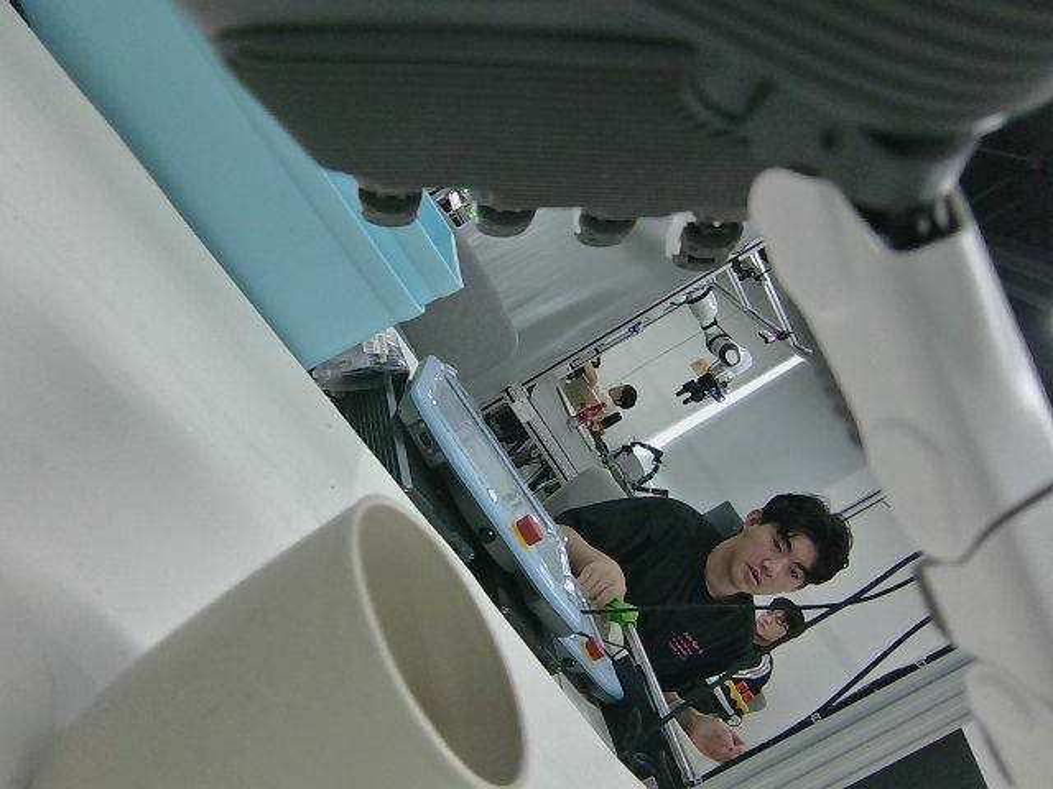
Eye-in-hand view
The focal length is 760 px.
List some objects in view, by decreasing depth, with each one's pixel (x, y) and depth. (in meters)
1. clear plastic bag: [382, 350]; 0.778 m
2. red emergency stop button: [528, 530]; 0.731 m
3. light blue plastic bin: [293, 235]; 0.480 m
4. beige cup: [362, 653]; 0.151 m

